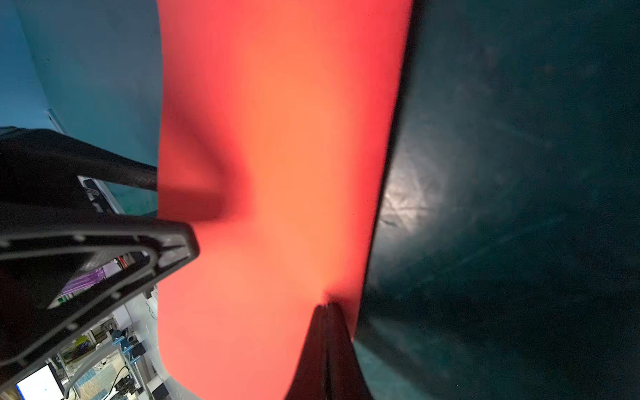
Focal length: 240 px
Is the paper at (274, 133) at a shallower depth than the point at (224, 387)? yes
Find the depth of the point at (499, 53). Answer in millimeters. It's about 42 mm away.
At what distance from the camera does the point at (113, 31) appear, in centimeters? Maybe 14.2 cm.
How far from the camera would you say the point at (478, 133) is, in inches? Roughly 1.9 in from the viewpoint.
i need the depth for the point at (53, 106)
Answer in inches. 14.8 in, roughly.
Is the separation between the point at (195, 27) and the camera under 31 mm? no
